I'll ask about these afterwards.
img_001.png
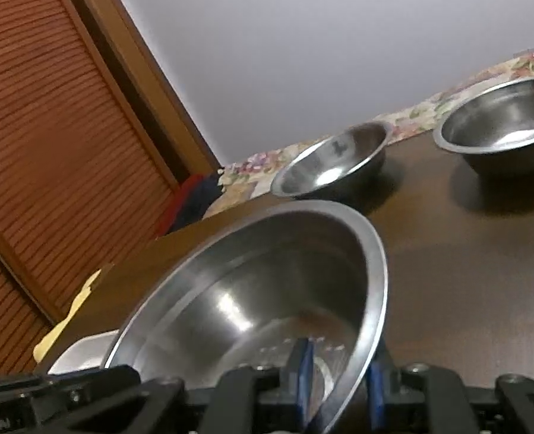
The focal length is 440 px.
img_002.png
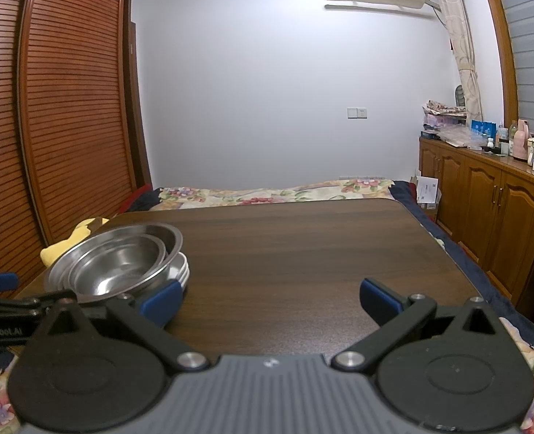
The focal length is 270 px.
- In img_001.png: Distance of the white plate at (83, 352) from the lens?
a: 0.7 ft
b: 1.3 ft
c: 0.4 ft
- b
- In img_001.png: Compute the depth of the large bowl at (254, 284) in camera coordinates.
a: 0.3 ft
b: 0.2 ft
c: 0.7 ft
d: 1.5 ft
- c
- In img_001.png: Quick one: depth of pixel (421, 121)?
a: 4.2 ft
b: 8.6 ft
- a
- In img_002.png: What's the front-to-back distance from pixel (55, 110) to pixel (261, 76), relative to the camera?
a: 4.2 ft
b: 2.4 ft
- a
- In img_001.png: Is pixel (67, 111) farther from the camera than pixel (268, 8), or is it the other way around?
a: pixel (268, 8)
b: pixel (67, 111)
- a
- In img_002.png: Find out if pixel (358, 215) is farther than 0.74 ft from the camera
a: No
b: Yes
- b
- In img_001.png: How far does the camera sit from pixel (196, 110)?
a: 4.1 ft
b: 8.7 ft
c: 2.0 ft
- b
